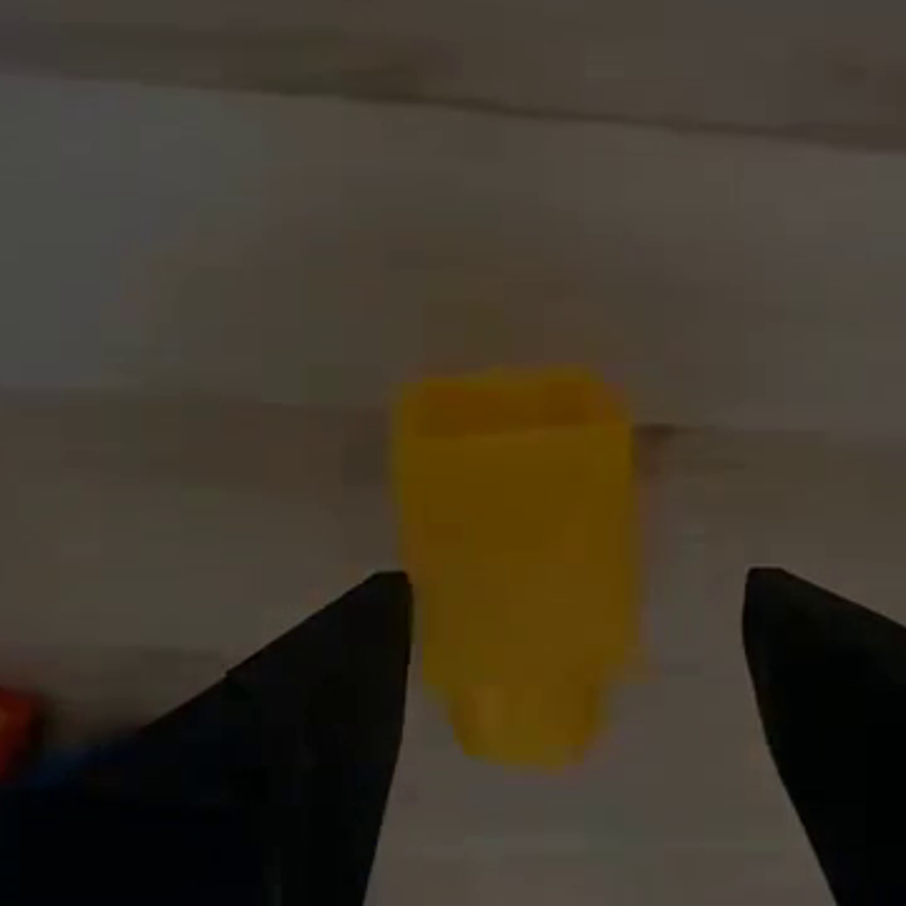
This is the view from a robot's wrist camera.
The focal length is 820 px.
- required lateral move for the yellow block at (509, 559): Left
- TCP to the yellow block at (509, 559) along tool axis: 6 mm
